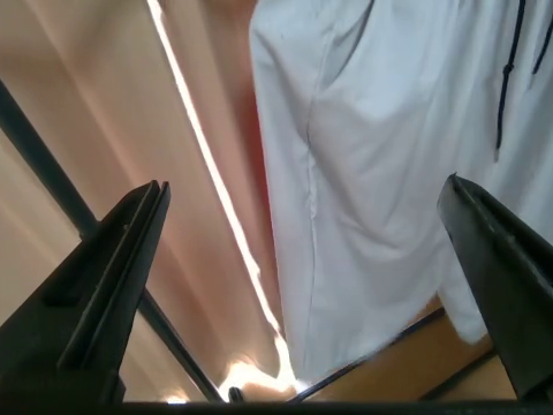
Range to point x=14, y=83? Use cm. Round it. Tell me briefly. Looking through the camera, point x=14, y=83 is about 36 centimetres away.
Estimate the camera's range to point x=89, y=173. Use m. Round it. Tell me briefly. Along the camera's viewing axis, point x=89, y=173 is 0.45 metres out.
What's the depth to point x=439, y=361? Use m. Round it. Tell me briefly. In this image, the depth of point x=439, y=361 is roughly 1.00 metres.
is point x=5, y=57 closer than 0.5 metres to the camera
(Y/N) Y
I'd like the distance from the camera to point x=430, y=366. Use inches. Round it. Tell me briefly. Point x=430, y=366 appears at a camera distance of 39 inches.
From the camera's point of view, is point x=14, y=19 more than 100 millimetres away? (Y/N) Y
